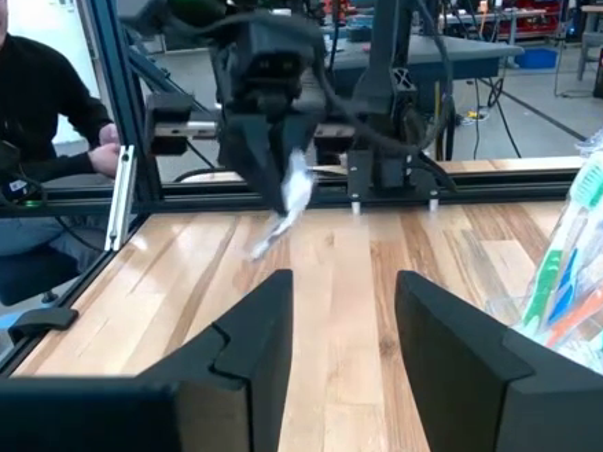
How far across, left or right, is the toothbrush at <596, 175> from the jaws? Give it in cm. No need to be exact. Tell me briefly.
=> 15 centimeters to the right, approximately.
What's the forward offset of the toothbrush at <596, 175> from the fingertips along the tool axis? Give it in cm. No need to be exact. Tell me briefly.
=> Approximately 13 centimeters.
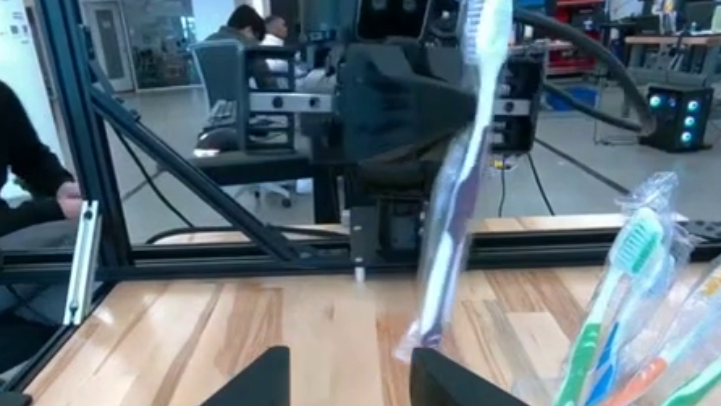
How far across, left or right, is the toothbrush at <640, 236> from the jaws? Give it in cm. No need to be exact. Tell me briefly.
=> 15 centimeters to the right, approximately.
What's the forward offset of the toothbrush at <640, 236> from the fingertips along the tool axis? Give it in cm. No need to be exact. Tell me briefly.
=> Approximately 14 centimeters.
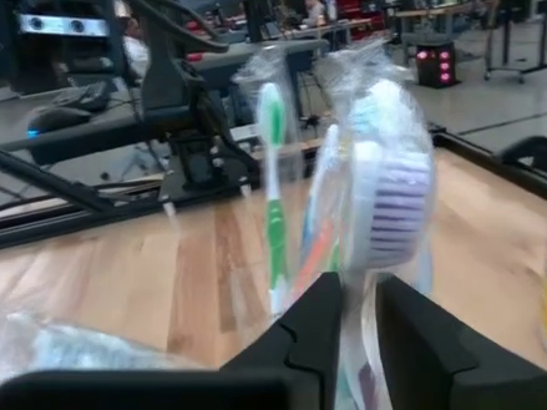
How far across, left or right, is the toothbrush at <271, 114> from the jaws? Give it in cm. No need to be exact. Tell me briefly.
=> 3 centimeters to the left, approximately.
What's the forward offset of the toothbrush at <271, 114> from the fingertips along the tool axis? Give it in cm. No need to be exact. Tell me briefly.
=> Approximately 11 centimeters.
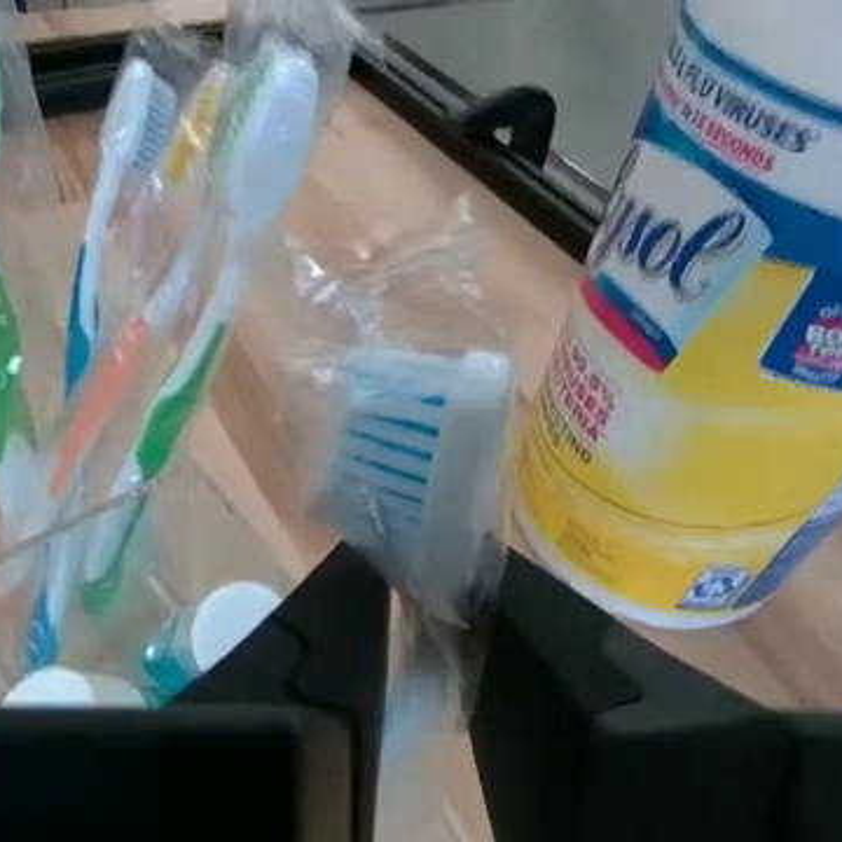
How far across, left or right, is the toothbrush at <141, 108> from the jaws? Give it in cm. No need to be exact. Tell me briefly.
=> 7 centimeters to the left, approximately.
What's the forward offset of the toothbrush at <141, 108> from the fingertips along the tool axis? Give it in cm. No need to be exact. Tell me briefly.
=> Approximately 13 centimeters.
